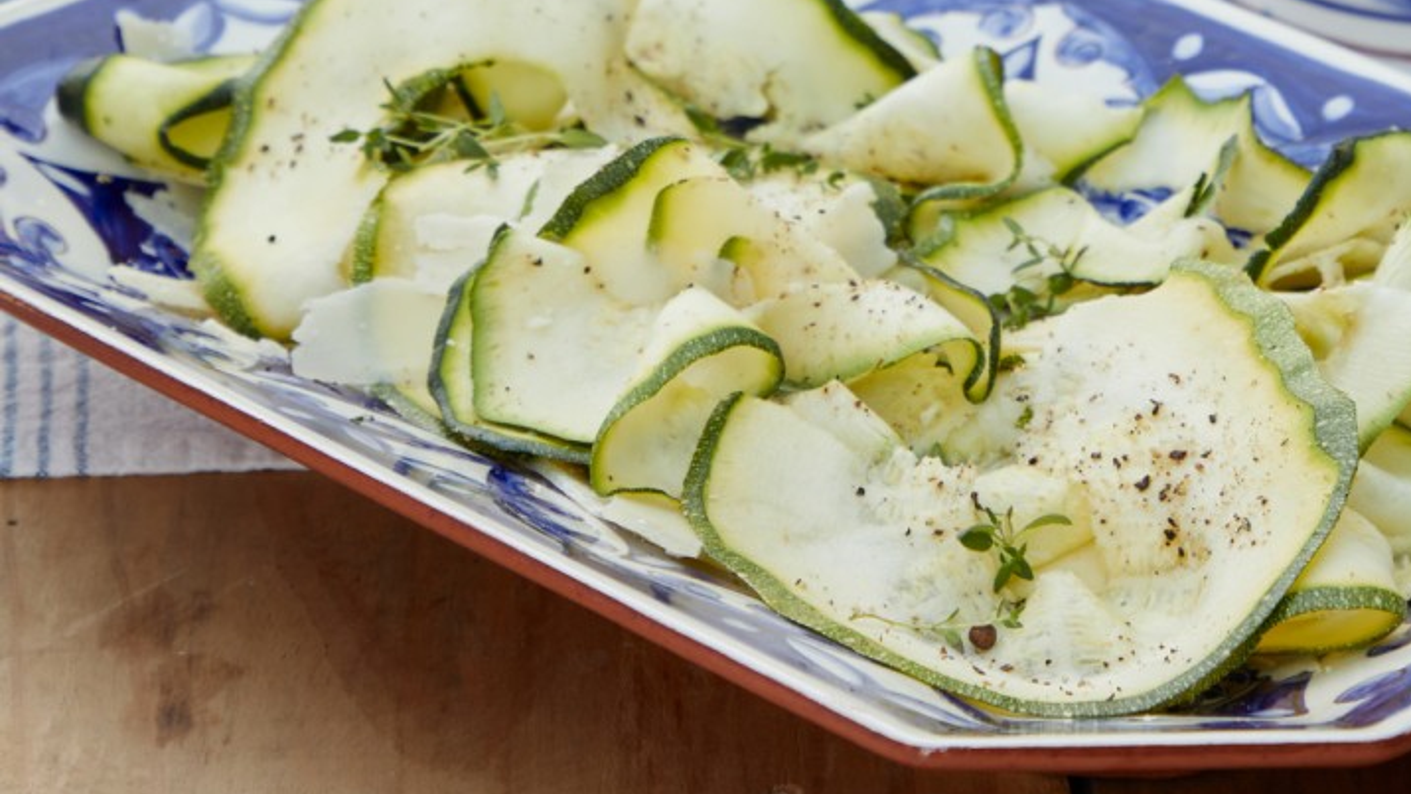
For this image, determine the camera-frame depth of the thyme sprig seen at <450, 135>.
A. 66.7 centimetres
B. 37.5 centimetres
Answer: A.
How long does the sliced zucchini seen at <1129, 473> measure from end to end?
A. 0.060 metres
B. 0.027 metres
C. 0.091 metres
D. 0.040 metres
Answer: C.
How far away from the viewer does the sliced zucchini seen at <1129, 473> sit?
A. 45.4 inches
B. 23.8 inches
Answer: B.
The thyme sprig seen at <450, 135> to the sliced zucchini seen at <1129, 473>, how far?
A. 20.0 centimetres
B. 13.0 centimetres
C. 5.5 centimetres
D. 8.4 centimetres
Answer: B.
